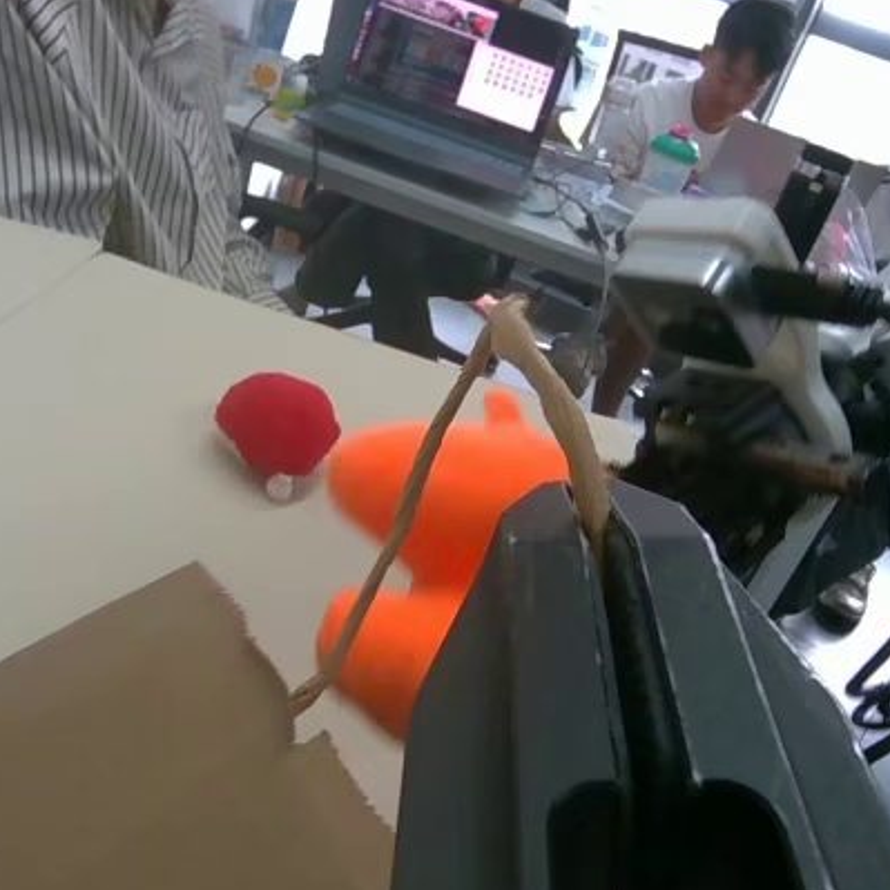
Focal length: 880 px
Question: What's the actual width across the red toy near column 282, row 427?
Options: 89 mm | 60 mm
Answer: 60 mm

